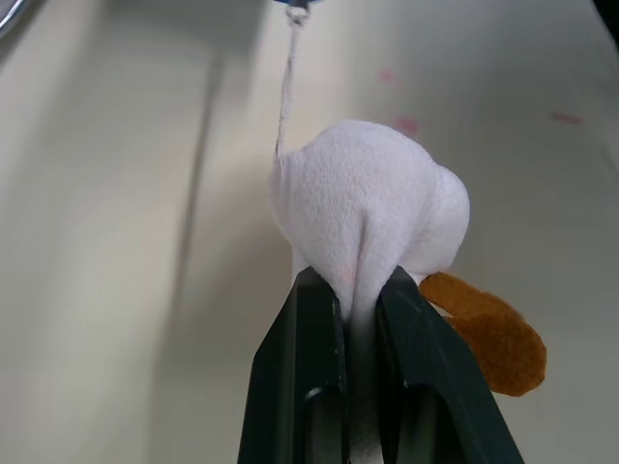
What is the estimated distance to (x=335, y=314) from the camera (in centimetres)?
6.7

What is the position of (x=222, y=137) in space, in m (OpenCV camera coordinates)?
(-0.035, -0.037, 0.151)

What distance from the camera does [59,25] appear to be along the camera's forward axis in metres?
0.165

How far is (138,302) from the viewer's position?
0.119 metres

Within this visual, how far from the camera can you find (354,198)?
77 millimetres

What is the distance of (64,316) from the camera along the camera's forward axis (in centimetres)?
11.5

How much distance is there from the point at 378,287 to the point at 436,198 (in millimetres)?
33

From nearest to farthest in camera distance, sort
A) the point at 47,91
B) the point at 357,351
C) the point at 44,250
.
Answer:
the point at 357,351 < the point at 44,250 < the point at 47,91

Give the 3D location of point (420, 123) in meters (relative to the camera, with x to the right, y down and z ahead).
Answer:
(0.047, -0.047, 0.166)

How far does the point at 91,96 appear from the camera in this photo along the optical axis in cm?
15.2

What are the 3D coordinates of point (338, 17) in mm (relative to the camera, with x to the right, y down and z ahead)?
(13, -105, 186)

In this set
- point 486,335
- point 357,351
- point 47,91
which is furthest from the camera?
point 47,91

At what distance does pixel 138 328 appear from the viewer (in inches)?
4.55

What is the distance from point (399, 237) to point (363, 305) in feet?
0.054

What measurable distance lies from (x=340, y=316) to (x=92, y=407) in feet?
0.272

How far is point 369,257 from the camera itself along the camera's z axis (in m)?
0.074

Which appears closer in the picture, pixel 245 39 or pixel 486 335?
pixel 486 335

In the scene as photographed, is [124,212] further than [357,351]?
Yes

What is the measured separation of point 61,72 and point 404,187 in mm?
153

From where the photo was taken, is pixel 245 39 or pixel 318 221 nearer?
pixel 318 221

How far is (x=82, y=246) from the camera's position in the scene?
0.125 m

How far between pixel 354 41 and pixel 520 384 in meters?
0.160

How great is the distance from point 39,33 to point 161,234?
0.113 metres
